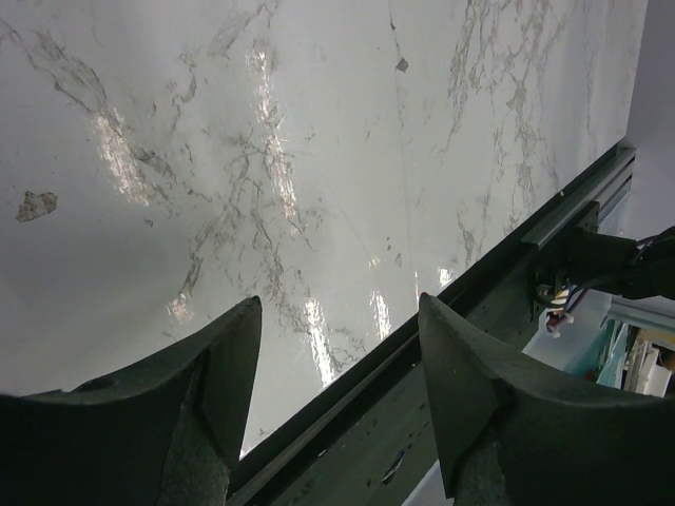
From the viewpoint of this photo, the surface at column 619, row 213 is 0.650 m away.
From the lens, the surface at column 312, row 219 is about 0.193 m away.
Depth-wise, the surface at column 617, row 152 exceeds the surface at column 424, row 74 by 0.409 m.
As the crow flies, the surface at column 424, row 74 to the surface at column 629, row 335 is 0.918 m.
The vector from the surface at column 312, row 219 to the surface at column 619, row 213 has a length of 0.646 m.
